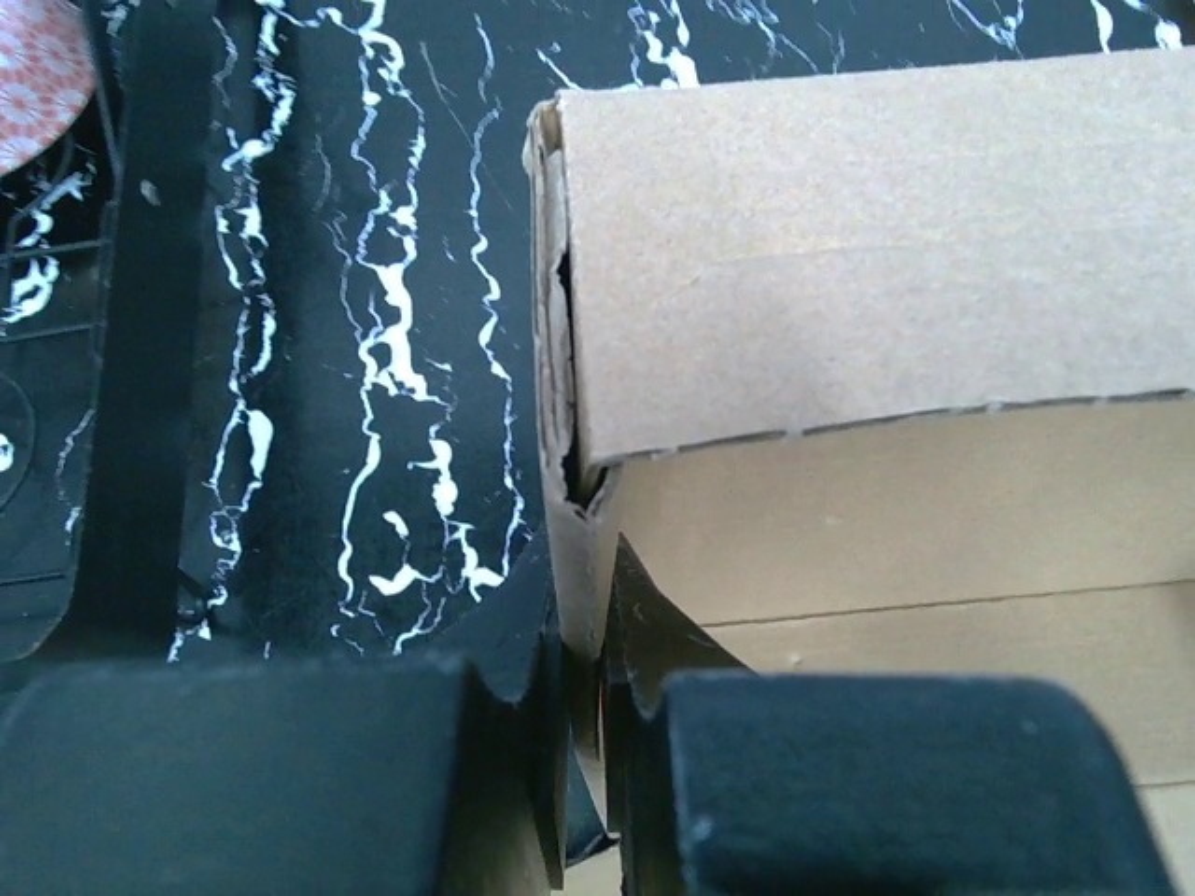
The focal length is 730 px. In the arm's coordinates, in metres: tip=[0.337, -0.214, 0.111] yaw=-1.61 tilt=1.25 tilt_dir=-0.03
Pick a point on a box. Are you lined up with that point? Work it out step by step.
Box: pixel (865, 322)
Going straight down, the gripper lands at: (590, 549)
Gap right in the image ≈ 0.029 m
Gap up in the image ≈ 0.001 m
Image right, in the arm's axes = (cos(yaw), sin(yaw)) = (cos(-1.61), sin(-1.61)) = (-0.039, -0.999)
Image up, in the arm's axes = (-sin(yaw), cos(yaw)) = (0.999, -0.039)
Move = gap right × image right + gap up × image up = 0.029 × (-0.039, -0.999) + 0.001 × (0.999, -0.039) = (0.000, -0.029) m
Target = tip + move = (0.337, -0.214) + (0.000, -0.029) = (0.337, -0.243) m
Length of the move = √(0.000² + (-0.029)²) = 0.029 m
Lined up (within 0.02 m)? 0.029 ≥ 0.02, so no
